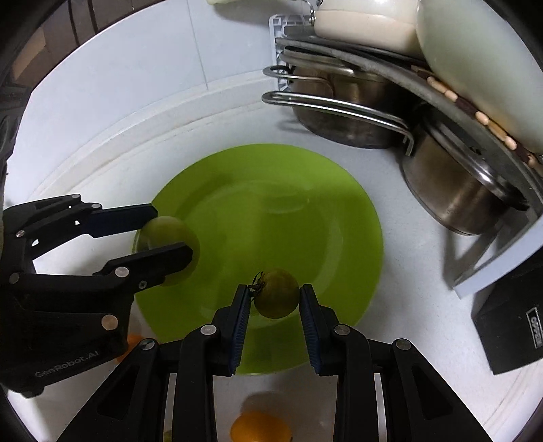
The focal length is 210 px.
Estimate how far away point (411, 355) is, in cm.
5.5
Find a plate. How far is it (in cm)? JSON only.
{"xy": [259, 206], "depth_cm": 19.5}
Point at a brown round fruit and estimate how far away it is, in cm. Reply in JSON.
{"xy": [276, 289], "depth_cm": 11.1}
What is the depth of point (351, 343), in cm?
6.6
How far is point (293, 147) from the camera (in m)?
0.214
